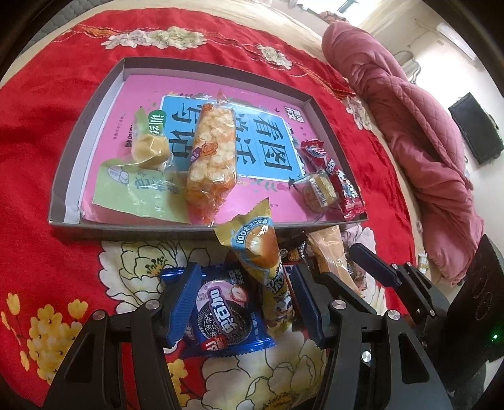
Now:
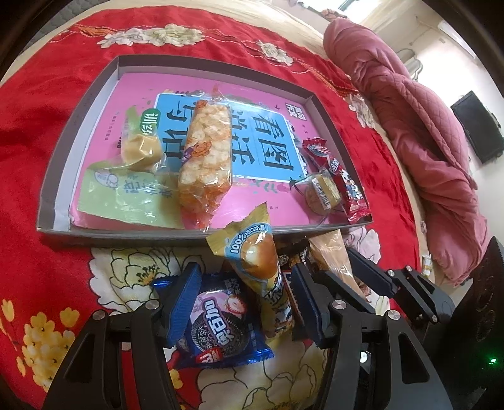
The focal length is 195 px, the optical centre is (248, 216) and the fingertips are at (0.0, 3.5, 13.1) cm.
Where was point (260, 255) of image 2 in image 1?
[263, 245]
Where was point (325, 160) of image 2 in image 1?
[322, 161]
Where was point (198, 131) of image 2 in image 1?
[205, 132]
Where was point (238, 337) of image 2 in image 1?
[241, 325]
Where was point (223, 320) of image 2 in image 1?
[227, 309]
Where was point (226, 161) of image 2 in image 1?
[231, 161]
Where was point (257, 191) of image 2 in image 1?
[258, 189]
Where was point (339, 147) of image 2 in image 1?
[336, 149]
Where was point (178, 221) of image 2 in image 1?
[185, 216]
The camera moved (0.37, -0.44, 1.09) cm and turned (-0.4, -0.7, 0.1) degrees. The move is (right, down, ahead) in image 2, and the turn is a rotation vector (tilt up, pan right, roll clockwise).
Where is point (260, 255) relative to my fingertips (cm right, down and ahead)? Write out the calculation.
In image 1: (263, 245)
Lens distortion: small
Corrected for the turn = (263, 245) rotated by (0.4, 0.7, -0.1) degrees = (265, 244)
Disparity in y = 244 - 255 = -11 px
Pixels from centre = 244 - 216 = 28 px
Depth = (focal length * move down - pixels from centre * move ahead) / disparity = (195 * (-0.44) - 28 * 1.09) / (-11) = (-85.8 - 30.52) / (-11) = -116.32 / (-11) = 10.6 cm
Right of the camera = (x - centre x) * depth / focal length = (260 - 248) * 10.6 / 195 = 0.7 cm
Down from the camera = (y - centre y) * depth / focal length = (255 - 216) * 10.6 / 195 = 2.1 cm
From the fingertips = (right, down, depth) - fingertips = (0.7, 2.1, 10.6) - (0.0, 3.5, 13.1) = (0.7, -1.4, -2.5) cm
Between the fingers? no
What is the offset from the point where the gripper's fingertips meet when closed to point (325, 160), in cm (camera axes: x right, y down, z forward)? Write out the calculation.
In image 1: (322, 161)
Lens distortion: small
Corrected for the turn = (322, 161) rotated by (0.4, 0.7, -0.1) degrees = (325, 159)
Disparity in y = 159 - 160 = -1 px, too small to triangulate
Estimated depth ≈ 20.5 cm
Right of the camera ≈ 8.9 cm
Down from the camera ≈ -6.4 cm
From the fingertips = (right, down, depth) - fingertips = (8.9, -6.4, 20.5) - (0.0, 3.5, 13.1) = (8.9, -9.9, 7.4) cm
Between the fingers? no
